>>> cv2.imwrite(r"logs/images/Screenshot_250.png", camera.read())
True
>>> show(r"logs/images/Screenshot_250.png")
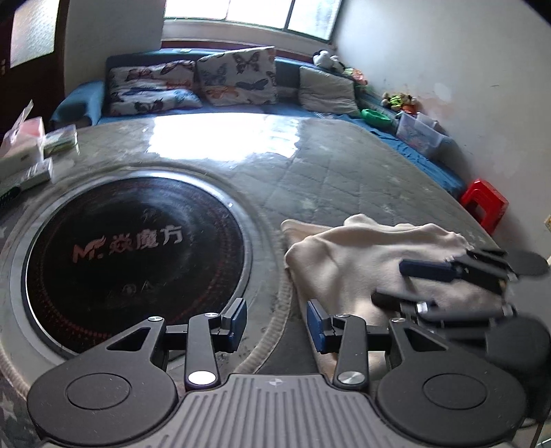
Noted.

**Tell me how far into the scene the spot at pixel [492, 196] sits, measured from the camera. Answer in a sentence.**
The distance from the camera to the spot at pixel [492, 196] is 1.26 m.

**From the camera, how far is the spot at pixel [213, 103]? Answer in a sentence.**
The spot at pixel [213, 103] appears at a camera distance of 1.57 m.

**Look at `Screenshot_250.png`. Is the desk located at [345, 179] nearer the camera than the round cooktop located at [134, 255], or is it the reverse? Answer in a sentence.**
In the comparison between the desk located at [345, 179] and the round cooktop located at [134, 255], the closer to the camera is the round cooktop.

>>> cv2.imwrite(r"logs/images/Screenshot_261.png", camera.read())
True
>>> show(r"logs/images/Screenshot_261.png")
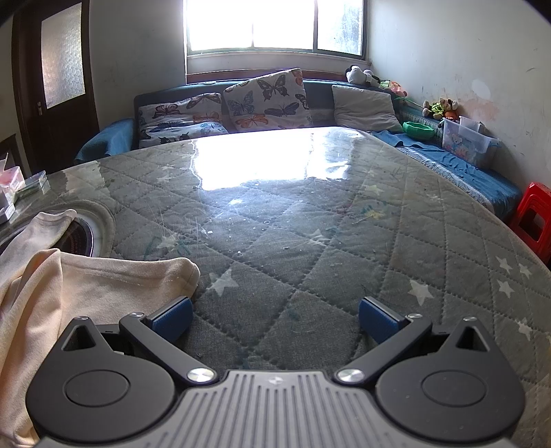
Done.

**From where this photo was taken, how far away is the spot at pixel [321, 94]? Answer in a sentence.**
Along the camera's viewing axis, the spot at pixel [321, 94] is 1.86 m out.

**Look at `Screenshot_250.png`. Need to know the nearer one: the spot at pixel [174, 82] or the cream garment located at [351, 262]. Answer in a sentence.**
Between the spot at pixel [174, 82] and the cream garment located at [351, 262], the one closer to the camera is the cream garment located at [351, 262].

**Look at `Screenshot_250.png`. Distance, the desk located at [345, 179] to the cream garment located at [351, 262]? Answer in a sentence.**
The segment joining the desk located at [345, 179] and the cream garment located at [351, 262] has a length of 0.21 m.

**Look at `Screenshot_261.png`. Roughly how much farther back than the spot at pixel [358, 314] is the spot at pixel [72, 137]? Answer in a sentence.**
The additional distance from the camera to the spot at pixel [72, 137], beyond the spot at pixel [358, 314], is 1.49 m.

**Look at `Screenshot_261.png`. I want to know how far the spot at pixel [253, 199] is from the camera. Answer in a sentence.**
The depth of the spot at pixel [253, 199] is 0.27 m.

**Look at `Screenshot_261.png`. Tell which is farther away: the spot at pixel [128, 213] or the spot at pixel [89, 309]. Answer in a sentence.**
As for the spot at pixel [128, 213] and the spot at pixel [89, 309], the farther away is the spot at pixel [128, 213].

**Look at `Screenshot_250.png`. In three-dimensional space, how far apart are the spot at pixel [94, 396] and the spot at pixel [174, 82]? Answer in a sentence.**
The real-world distance between the spot at pixel [94, 396] and the spot at pixel [174, 82] is approximately 1.92 m.

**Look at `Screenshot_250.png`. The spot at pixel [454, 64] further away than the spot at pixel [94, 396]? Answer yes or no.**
yes

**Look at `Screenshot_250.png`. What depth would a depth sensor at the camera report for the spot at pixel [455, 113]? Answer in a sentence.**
Looking through the camera, the spot at pixel [455, 113] is about 1.59 m away.

